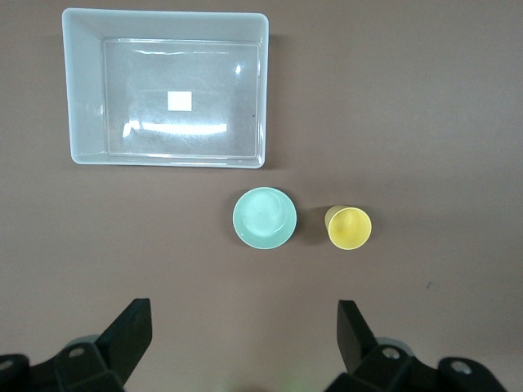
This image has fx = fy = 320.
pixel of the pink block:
no pink block in this image
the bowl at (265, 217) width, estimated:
0.125 m
